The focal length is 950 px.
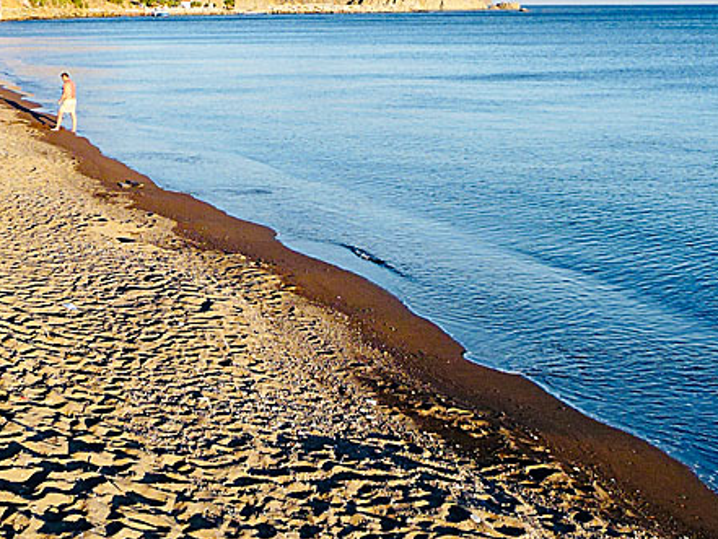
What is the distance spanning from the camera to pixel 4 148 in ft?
66.5

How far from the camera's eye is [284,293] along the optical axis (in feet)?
40.5

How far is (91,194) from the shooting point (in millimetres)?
16894

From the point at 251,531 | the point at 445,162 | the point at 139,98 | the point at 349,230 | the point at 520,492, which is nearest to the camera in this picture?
the point at 251,531

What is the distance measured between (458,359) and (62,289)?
468 cm

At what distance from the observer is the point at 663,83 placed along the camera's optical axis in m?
52.1

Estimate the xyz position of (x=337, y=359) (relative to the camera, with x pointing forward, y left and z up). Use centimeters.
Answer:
(1019, 24, -95)

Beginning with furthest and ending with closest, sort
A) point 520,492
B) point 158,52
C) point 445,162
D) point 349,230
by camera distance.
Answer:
point 158,52
point 445,162
point 349,230
point 520,492

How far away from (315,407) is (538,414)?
2352 millimetres

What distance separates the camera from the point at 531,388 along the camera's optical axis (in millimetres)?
10346

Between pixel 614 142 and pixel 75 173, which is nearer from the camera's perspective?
pixel 75 173

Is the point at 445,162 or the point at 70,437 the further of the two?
the point at 445,162

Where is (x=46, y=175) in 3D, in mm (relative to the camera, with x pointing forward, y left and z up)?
(18122, 6155, 1862)

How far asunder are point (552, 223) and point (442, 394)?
9.82m

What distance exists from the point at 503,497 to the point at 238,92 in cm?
3752

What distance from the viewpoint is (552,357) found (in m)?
11.5

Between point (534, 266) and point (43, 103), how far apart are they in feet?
70.2

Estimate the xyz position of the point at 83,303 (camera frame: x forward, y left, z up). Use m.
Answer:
(10.52, 3.12, -0.39)

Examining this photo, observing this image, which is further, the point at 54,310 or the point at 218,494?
the point at 54,310

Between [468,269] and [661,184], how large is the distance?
9.61 meters

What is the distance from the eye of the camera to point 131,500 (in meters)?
6.53

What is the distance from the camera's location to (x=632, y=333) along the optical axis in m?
12.7

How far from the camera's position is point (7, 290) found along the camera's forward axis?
10533 mm
